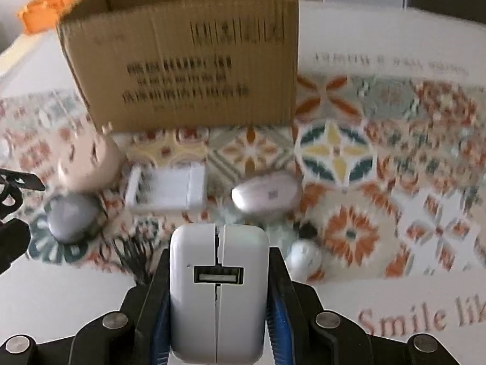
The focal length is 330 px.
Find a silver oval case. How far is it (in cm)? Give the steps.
Location: (265, 196)
Opposite edges: (234, 205), (302, 190)
Span in the image = sqrt((302 - 234)^2 + (205 - 190)^2) = 70 px
True span ≈ 5.9 cm
Depth = focal length * true span / span in the image = 330 * 5.9 / 70 = 27.8 cm
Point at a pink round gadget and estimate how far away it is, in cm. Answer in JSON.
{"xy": [88, 157], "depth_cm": 31.6}
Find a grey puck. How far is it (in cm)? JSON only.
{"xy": [72, 215], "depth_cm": 28.0}
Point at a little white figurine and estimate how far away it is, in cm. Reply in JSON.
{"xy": [305, 255], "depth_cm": 23.4}
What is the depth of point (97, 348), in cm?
6.2
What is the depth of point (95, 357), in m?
0.059
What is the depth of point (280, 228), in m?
0.281
